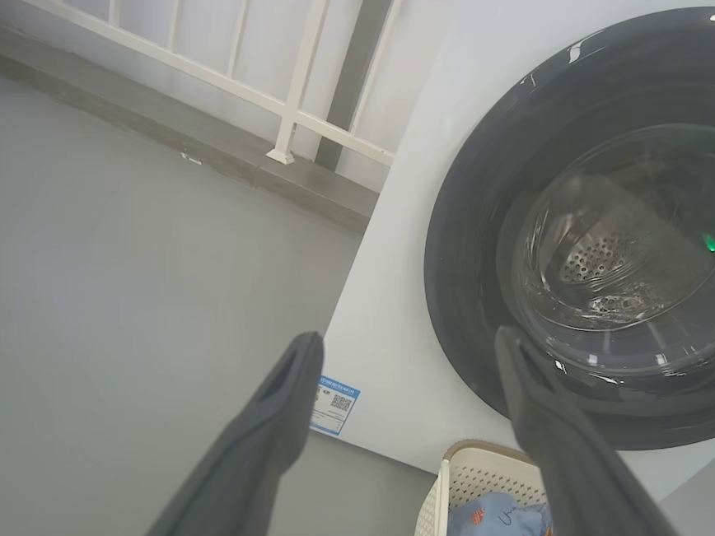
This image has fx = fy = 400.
Question: How far does the camera sit from the spot at (271, 58)? No need to be exact.
Answer: The camera is 1232 mm from the spot at (271, 58).

Question: Determine whether the spot at (374, 492) is positioned at a distance of less than 440 mm from the camera.
Answer: no

Question: Say whether the spot at (322, 193) is located less than 740 mm from the camera that shot this.
Answer: no

Question: Give me the depth of the spot at (527, 156). No need to be exact.
Answer: Roughly 382 mm.

Question: depth from camera for the spot at (407, 180)
No need to be exact.
Answer: The spot at (407, 180) sits about 434 mm away.

